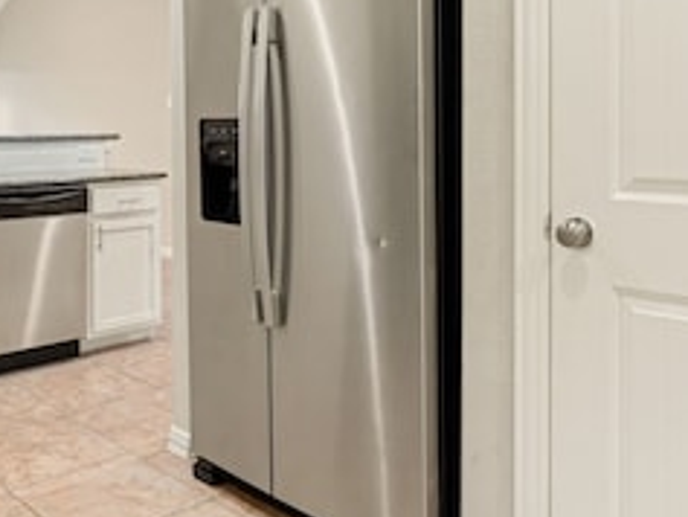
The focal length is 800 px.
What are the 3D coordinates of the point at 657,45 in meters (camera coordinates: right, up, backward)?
(0.60, 0.43, -1.65)

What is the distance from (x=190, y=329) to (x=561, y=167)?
4.52 feet

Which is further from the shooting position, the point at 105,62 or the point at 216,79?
the point at 105,62

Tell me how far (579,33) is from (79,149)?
10.9 feet

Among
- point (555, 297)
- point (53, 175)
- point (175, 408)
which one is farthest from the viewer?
point (53, 175)

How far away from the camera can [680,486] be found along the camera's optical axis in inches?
70.0

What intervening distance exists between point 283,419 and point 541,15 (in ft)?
4.26

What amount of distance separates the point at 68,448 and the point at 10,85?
6723mm

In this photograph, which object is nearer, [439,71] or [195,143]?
[439,71]

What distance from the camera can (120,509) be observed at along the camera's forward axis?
8.18ft

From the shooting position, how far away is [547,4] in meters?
1.76

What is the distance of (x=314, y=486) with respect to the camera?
2.33m

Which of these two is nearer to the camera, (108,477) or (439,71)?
(439,71)

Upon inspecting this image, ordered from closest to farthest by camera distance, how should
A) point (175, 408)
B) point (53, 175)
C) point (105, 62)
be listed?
point (175, 408) < point (53, 175) < point (105, 62)

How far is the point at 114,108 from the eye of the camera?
273 inches

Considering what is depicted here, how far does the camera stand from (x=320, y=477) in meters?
2.31

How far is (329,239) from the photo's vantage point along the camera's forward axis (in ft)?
7.04

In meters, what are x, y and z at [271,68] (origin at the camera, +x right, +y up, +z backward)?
(-0.21, 0.53, -2.16)

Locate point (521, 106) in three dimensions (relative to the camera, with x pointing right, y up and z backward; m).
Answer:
(0.38, 0.35, -1.82)

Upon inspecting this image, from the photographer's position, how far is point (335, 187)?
2.11 metres

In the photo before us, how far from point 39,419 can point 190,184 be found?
125cm

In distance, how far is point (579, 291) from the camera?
72.0 inches

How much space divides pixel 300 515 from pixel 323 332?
2.06ft
